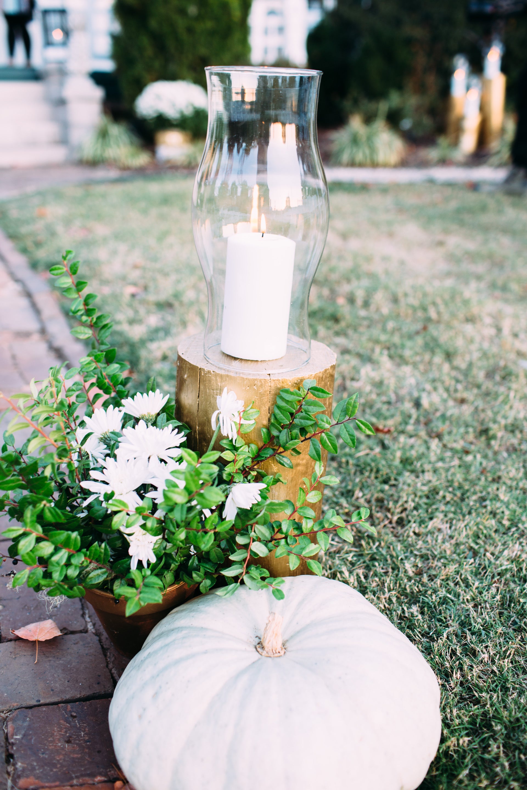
Decide: the gold painted tree stump at pixel (263, 396) or the white pillar candle at pixel (257, 295), larger in actual size.
Options: the gold painted tree stump | the white pillar candle
Answer: the gold painted tree stump
how wide the white pillar candle at pixel (257, 295) is?
Options: 0.07 m | 0.04 m
Answer: 0.07 m
Not the length, the width: how wide is the glass hurricane vase at pixel (261, 216)?
Options: 0.16 m | 0.26 m
Answer: 0.16 m
How wide must the gripper open to fit around the gold painted tree stump at pixel (263, 396)?
Options: 0.20 m | 0.05 m | 0.10 m
Answer: 0.20 m
what depth is the gold planter pot at pixel (137, 622) at
Options: 0.65 m | 1.04 m | 0.41 m
Answer: 1.04 m
Along the viewing direction, how far away is the white pillar candle at pixel (257, 295)?
Options: 0.49 m | 0.23 m | 1.03 m
Answer: 1.03 m
